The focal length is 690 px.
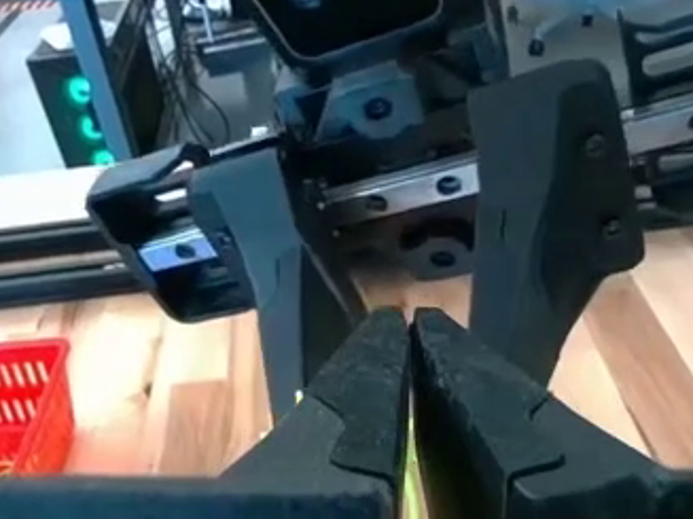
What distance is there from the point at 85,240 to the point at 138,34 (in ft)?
5.599

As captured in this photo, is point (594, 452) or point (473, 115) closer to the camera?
point (594, 452)

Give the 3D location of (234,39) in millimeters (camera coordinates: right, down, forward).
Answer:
(-382, -750, 2301)

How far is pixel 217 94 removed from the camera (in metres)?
2.254

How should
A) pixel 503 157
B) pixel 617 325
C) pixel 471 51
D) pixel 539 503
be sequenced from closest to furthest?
pixel 539 503
pixel 503 157
pixel 471 51
pixel 617 325

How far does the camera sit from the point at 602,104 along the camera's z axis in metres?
0.141

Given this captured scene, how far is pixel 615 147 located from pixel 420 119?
0.046 m

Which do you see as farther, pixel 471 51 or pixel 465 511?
pixel 471 51

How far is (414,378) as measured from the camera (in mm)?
91

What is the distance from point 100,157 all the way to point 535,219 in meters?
2.010

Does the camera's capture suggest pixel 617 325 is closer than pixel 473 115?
No

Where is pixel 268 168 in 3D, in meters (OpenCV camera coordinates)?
(-0.019, -0.022, 0.164)

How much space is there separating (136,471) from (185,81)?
2059 millimetres

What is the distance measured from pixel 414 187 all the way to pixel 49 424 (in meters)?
0.261

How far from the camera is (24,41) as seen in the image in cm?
344.5

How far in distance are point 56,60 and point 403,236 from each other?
188.2 cm

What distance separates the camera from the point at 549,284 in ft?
0.453

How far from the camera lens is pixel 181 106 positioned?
85.11 inches

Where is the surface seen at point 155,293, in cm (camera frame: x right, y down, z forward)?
(-5.9, 1.0, 21.3)

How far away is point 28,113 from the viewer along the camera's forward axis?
9.153 ft

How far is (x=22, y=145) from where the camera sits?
2.575 m

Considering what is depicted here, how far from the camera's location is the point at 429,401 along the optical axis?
0.087 metres

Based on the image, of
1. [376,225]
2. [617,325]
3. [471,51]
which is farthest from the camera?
[617,325]
